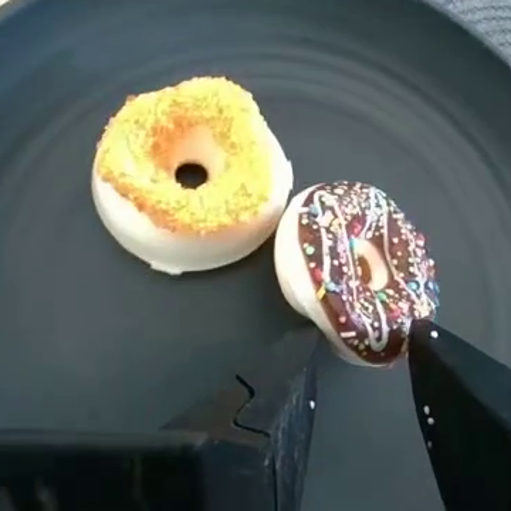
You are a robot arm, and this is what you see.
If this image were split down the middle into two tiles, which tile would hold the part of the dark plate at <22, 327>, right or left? Left.
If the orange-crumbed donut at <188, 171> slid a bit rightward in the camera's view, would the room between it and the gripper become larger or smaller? Smaller.
